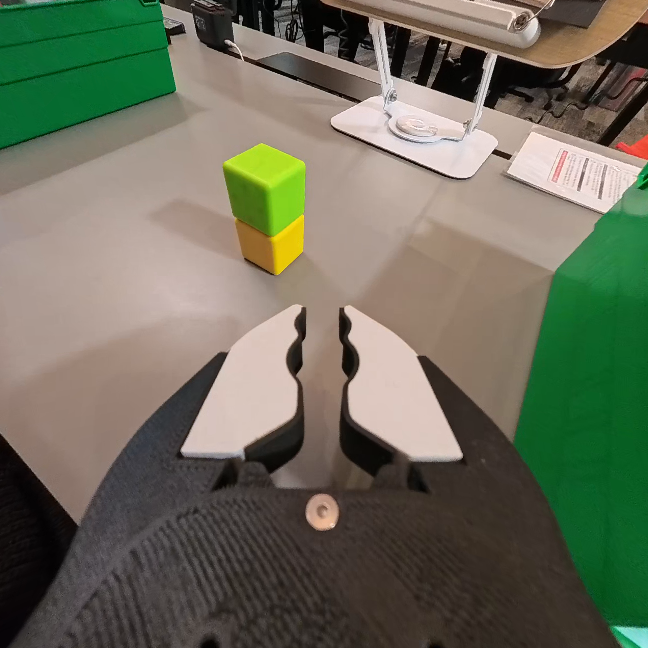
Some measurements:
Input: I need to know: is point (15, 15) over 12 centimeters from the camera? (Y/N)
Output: Y.
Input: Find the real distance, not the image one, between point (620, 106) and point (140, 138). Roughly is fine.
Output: 437 centimeters.
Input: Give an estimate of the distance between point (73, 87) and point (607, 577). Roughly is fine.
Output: 58 centimeters.
